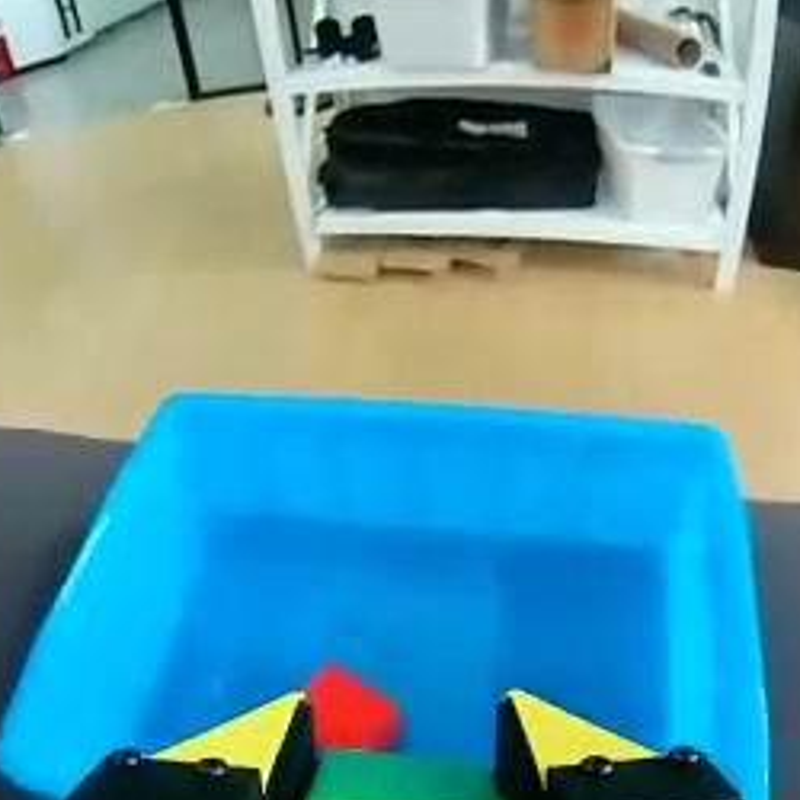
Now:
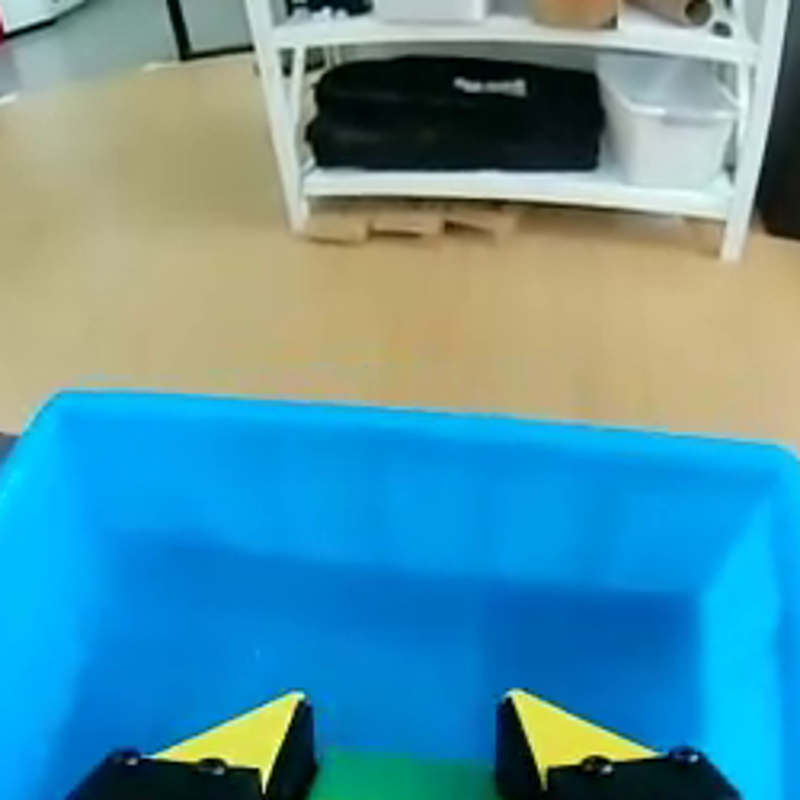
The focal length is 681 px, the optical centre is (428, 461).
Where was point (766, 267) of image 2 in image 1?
[759, 296]
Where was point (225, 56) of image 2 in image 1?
[235, 95]
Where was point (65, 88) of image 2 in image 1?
[77, 124]
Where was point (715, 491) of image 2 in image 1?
[671, 463]
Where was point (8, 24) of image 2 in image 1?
[18, 59]
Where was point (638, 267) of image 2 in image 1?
[636, 299]
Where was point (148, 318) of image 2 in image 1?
[168, 352]
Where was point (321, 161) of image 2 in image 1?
[333, 201]
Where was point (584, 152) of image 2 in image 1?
[582, 190]
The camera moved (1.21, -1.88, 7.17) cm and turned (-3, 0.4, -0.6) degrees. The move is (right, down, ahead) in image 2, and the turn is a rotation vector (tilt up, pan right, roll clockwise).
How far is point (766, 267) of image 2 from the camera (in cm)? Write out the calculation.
In image 1: (759, 296)
Lens distortion: too large to triangulate
Depth by eye: about 148.2 cm
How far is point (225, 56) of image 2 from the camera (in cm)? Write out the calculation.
In image 1: (235, 95)
Lens distortion: too large to triangulate
Depth by eye: about 277.6 cm
